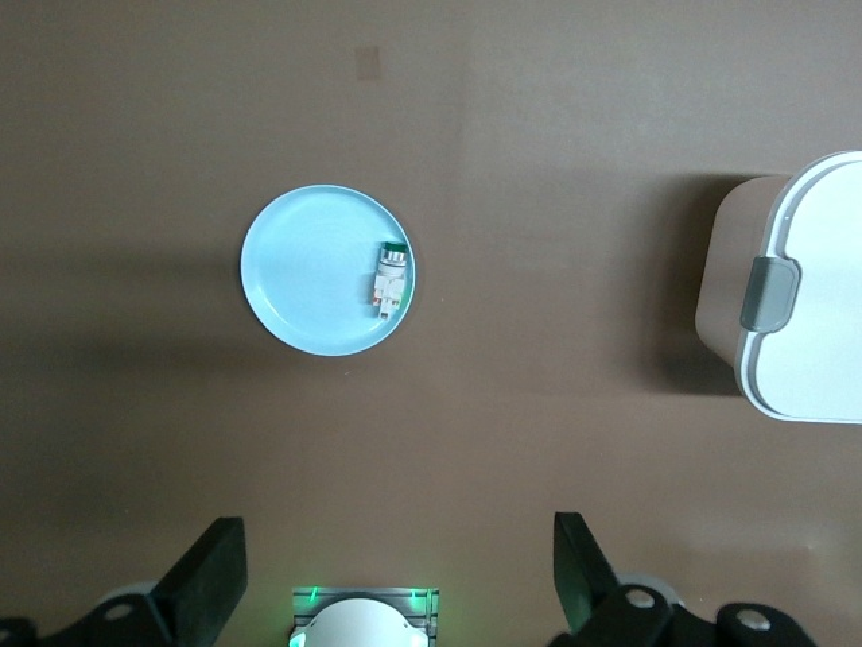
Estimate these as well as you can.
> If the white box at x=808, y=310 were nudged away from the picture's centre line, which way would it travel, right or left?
Right.
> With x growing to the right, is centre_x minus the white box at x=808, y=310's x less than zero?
Yes.
